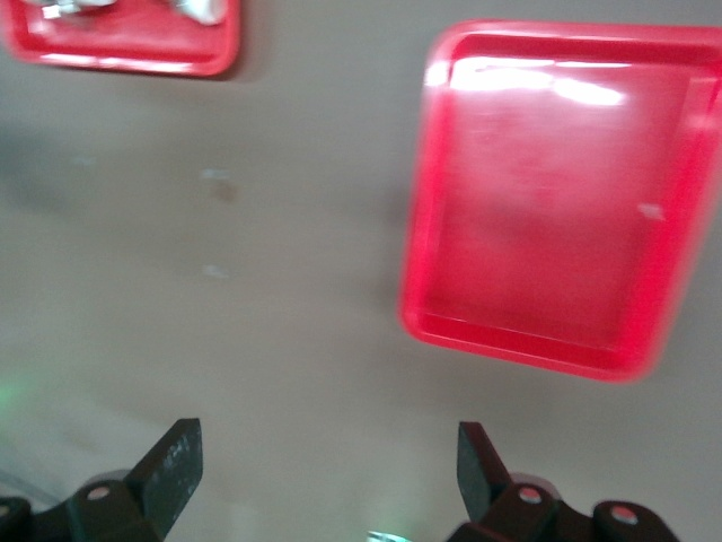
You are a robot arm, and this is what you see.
Query: does pixel (469, 258) exceed 0.35 m in distance from the camera
Result: yes
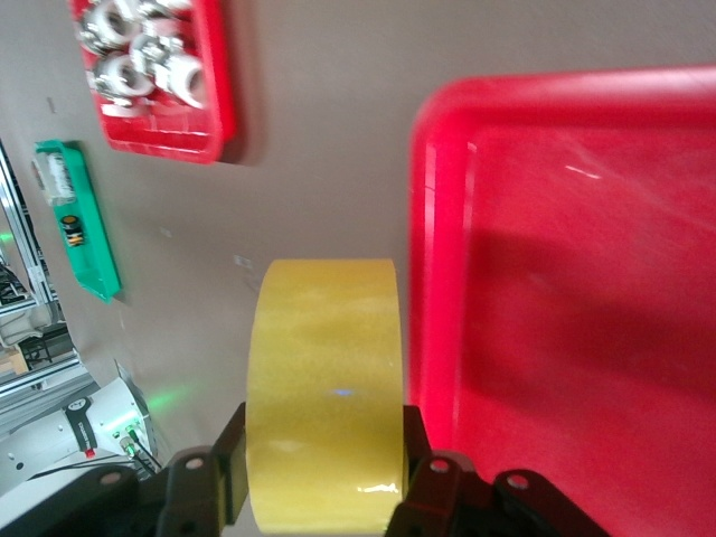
Query: does pixel (425, 272) exceed 0.36 m in distance from the camera
Result: no
